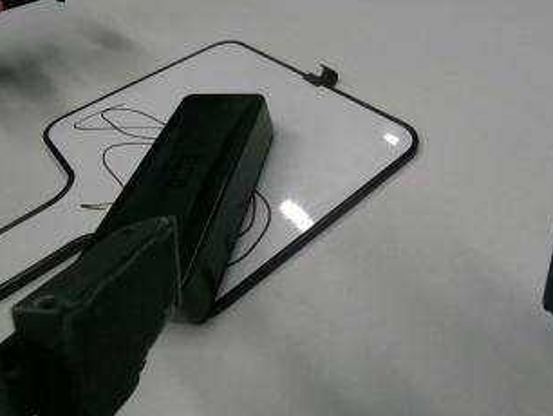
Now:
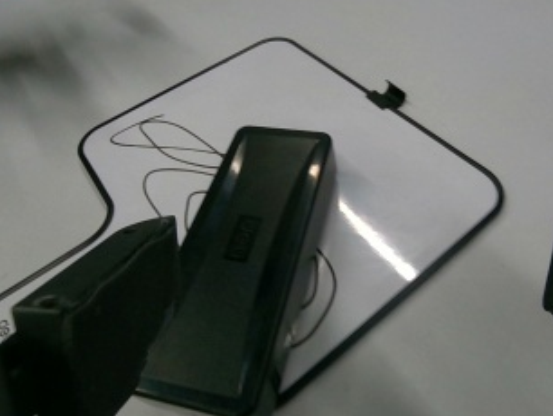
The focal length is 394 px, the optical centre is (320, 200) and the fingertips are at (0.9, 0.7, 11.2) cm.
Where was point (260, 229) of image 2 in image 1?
[198, 164]
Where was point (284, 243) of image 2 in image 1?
[218, 171]
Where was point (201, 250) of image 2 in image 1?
[146, 183]
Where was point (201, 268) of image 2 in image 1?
[146, 195]
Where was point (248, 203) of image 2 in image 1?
[189, 147]
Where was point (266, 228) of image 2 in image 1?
[204, 163]
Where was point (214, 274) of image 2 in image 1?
[157, 197]
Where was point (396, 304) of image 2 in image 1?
[321, 230]
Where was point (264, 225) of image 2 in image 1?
[202, 161]
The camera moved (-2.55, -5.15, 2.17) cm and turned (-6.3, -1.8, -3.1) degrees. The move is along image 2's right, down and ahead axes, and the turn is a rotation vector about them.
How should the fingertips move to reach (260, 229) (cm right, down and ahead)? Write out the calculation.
In image 1: (198, 164)
Lens distortion: small
Without the rotation = (198, 164) rotated by (6.3, 1.8, 3.1) degrees = (213, 114)
Parallax in y = 114 - 229 = -115 px
Pixels from centre = 114 - 200 = -86 px
Depth = (focal length * move down - pixels from centre * move ahead) / parallax = (394 * (-5.15) - (-86) * 2.17) / (-115) = (-2029.1 - (-186.62)) / (-115) = -1842.48 / (-115) = 16.0 cm
Right of the camera = (x - centre x) * depth / focal length = (260 - 320) * 16.0 / 394 = -2.4 cm
Down from the camera = (y - centre y) * depth / focal length = (229 - 200) * 16.0 / 394 = 1.2 cm
From the fingertips = (right, down, depth) - fingertips = (-2.4, 1.2, 16.0) - (0.9, 0.7, 11.2) = (-3.3, 0.5, 4.8) cm
Would closing now pinch that exact spot? no
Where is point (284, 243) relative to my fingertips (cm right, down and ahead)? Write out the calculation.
In image 1: (218, 171)
Lens distortion: small
Without the rotation = (218, 171) rotated by (6.3, 1.8, 3.1) degrees = (233, 122)
Parallax in y = 122 - 243 = -121 px
Pixels from centre = 122 - 200 = -78 px
Depth = (focal length * move down - pixels from centre * move ahead) / parallax = (394 * (-5.15) - (-78) * 2.17) / (-121) = (-2029.1 - (-169.26)) / (-121) = -1859.84 / (-121) = 15.4 cm
Right of the camera = (x - centre x) * depth / focal length = (284 - 320) * 15.4 / 394 = -1.4 cm
Down from the camera = (y - centre y) * depth / focal length = (243 - 200) * 15.4 / 394 = 1.7 cm
From the fingertips = (right, down, depth) - fingertips = (-1.4, 1.7, 15.4) - (0.9, 0.7, 11.2) = (-2.3, 1.0, 4.2) cm
Would closing now pinch that exact spot? no
